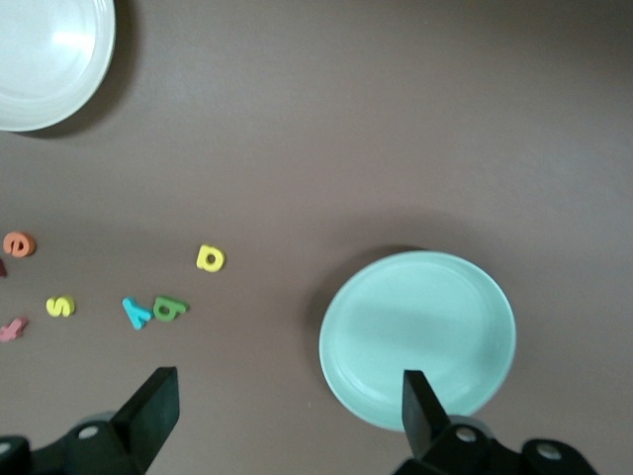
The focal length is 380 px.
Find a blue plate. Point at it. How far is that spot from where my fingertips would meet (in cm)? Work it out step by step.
Where the fingertips would meet: pixel (293, 378), depth ≈ 16.4 cm
Blue plate: pixel (425, 311), depth ≈ 39.8 cm
Ahead = object depth − fingertip depth = 39.8 − 16.4 = 23.4 cm
Right of the fingertips ≈ 12.2 cm
Down from the fingertips ≈ 1.5 cm
Total distance = √(ahead² + right² + down²) = √(23.4² + 12.2² + 1.5²) = 26.4 cm
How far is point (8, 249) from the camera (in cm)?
38.5
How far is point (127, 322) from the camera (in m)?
0.41
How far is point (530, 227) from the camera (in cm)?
38.5
